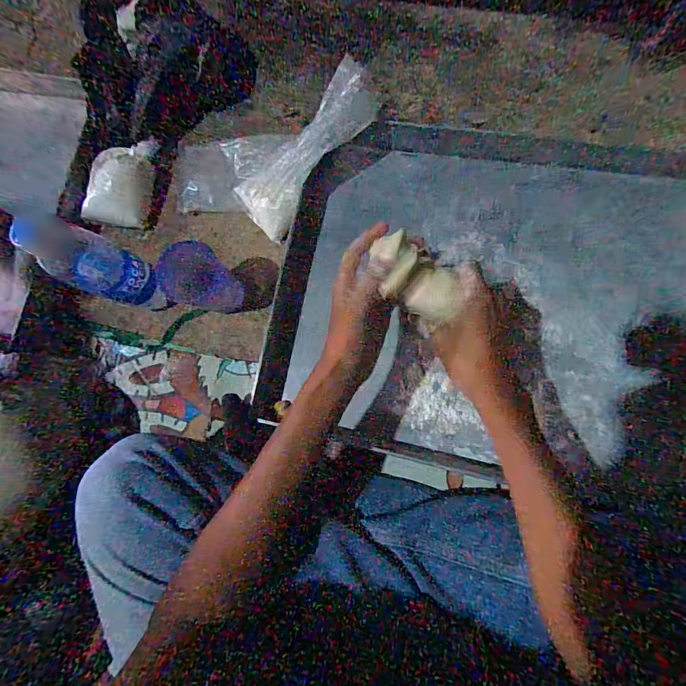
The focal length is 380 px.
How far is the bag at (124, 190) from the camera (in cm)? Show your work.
Edges: (143, 141), (128, 228)
True size ~ 12.8 cm
Size in the image = sqrt((143 - 128)**2 + (228 - 141)**2) = 88 px
Depth = focal length * true size / size in the image = 380 * 12.8 / 88 = 55.3 cm
